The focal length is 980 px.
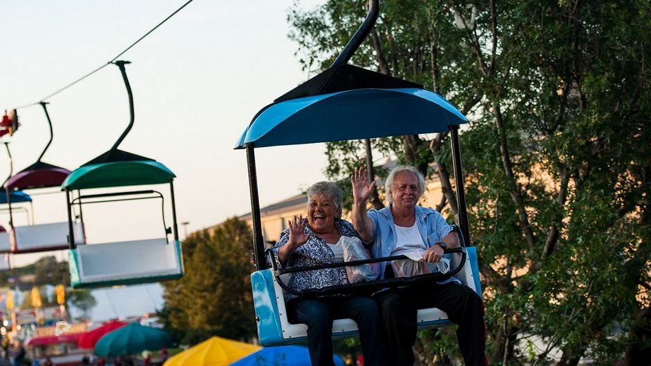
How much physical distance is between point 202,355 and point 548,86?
18025mm

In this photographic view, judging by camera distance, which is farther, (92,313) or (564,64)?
(92,313)

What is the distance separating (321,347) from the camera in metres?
5.92

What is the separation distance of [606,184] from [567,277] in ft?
6.51

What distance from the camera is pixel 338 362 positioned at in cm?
1503

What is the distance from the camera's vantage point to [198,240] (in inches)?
2024

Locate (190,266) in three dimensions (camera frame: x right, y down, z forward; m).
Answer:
(-6.78, 4.21, 48.65)

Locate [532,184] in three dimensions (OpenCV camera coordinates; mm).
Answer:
(2866, 16, 13595)

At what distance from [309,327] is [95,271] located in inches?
283

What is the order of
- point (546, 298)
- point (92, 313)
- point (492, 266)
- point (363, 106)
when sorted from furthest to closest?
point (92, 313), point (492, 266), point (546, 298), point (363, 106)

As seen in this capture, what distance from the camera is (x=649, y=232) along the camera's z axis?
1152 cm

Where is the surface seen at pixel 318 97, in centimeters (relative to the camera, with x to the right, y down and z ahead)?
(-4, -52, 594)

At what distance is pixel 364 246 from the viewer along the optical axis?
644 cm

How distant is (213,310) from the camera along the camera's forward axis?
45356 mm

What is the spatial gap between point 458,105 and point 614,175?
222cm

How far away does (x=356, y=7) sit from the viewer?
1457 centimetres

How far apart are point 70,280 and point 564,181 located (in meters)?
6.59

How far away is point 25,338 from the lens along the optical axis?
215 ft

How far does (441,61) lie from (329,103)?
833 cm

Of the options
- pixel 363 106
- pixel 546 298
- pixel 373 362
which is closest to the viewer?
pixel 373 362

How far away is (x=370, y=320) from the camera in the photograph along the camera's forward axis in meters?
5.97

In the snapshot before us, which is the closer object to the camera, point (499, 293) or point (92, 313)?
point (499, 293)

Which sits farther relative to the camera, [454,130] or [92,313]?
[92,313]
